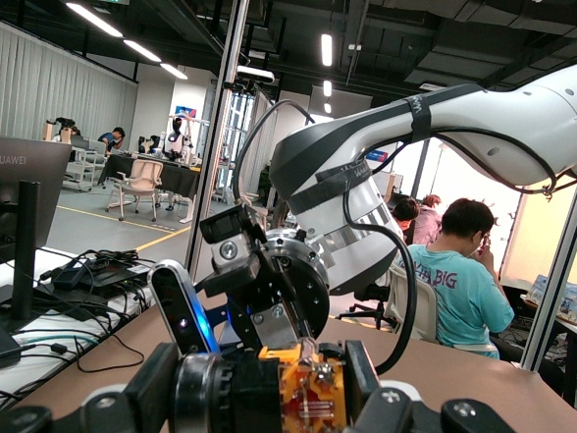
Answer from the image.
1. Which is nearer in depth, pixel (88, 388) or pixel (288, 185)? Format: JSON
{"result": "pixel (288, 185)"}
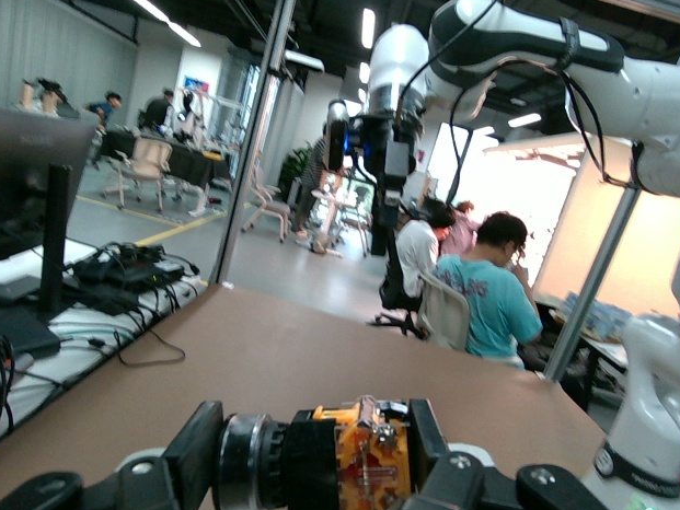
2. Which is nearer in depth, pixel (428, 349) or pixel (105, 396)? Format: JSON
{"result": "pixel (105, 396)"}
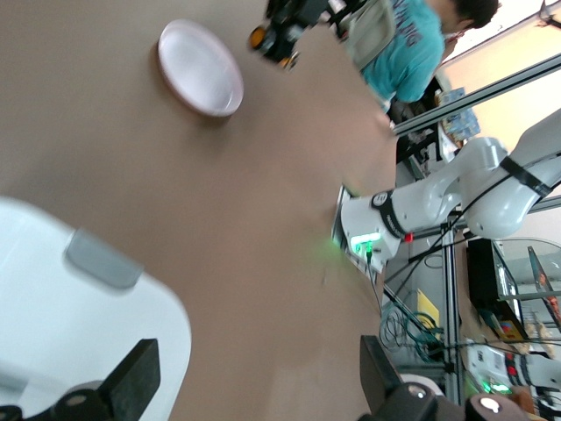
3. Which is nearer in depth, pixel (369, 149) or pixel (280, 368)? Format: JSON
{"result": "pixel (280, 368)"}
